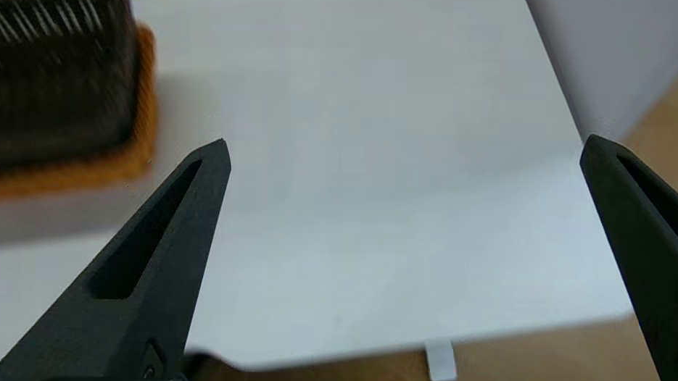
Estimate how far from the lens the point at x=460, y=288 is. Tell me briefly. Around 471 millimetres.
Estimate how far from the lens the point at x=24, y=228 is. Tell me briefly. Around 538 millimetres.
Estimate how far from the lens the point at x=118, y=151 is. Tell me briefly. Around 476 millimetres.
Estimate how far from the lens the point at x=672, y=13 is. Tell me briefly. Around 391 millimetres.
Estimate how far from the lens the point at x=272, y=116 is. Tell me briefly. Around 587 millimetres.
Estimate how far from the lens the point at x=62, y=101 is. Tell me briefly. Around 519 millimetres.
